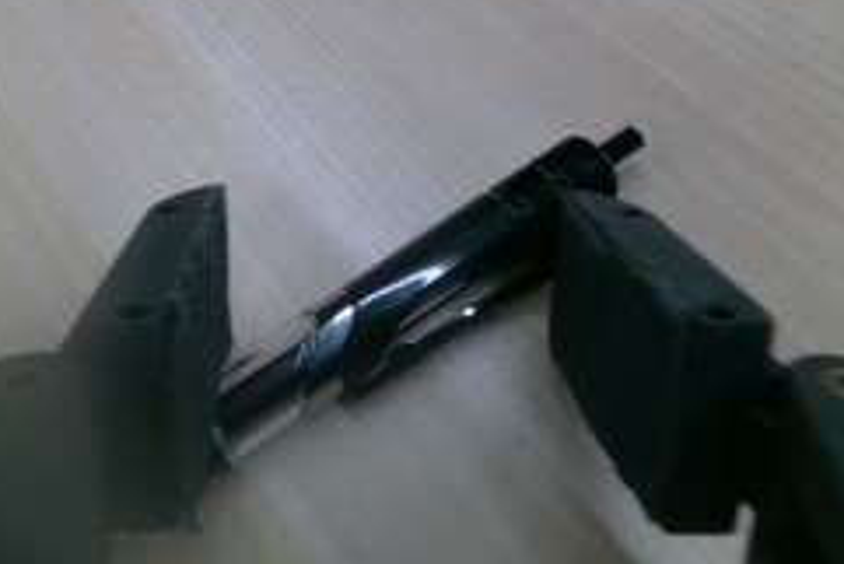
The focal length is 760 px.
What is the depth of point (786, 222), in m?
0.117
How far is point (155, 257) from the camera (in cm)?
8.0
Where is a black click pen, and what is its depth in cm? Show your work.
Location: (481, 257)
Endpoints: (402, 250), (456, 332)
Span in the image = √((456 - 402)² + (332 - 250)²) = 98 px
True span ≈ 1.4 cm
Depth = focal length · true span / span in the image = 760 · 1.4 / 98 = 10.9 cm
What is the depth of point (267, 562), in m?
0.098
